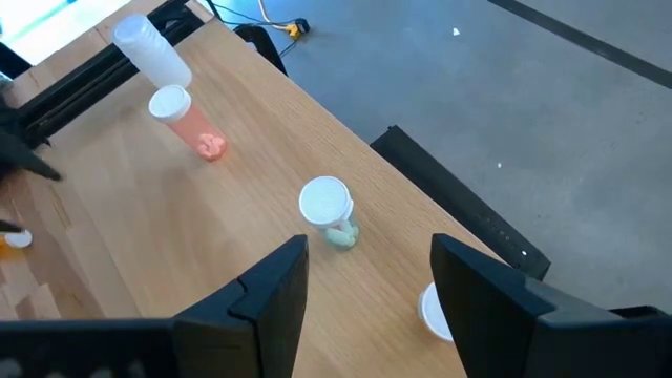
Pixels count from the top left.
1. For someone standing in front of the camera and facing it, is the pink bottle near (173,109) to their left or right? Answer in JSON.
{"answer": "right"}
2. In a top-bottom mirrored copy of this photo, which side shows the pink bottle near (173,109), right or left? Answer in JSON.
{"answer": "left"}
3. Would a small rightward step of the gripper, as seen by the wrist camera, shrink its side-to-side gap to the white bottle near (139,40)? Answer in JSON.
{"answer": "no"}
